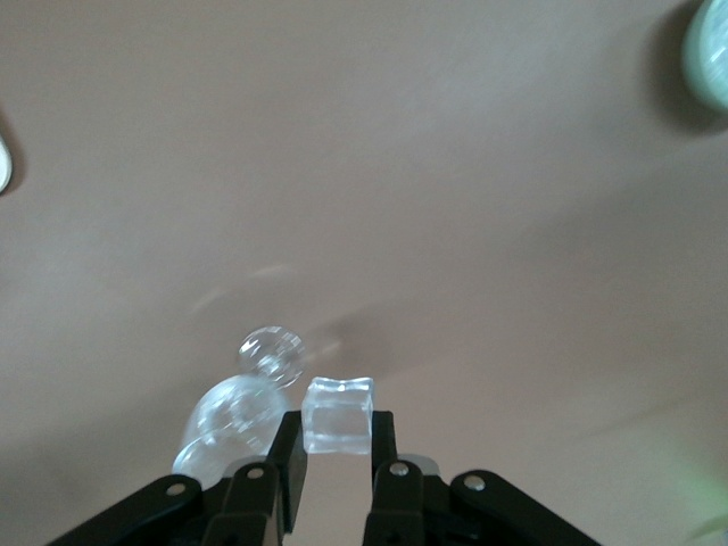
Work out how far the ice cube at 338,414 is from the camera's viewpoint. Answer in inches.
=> Looks like 5.9 in.
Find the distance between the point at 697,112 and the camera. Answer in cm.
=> The camera is 44.4 cm from the point at 697,112.
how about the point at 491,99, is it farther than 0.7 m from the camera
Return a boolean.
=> False
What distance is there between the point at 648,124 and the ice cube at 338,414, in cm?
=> Looks like 46.5 cm.
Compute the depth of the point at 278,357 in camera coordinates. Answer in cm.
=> I'd say 47.8 cm.
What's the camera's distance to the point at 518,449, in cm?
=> Maybe 51.4 cm.
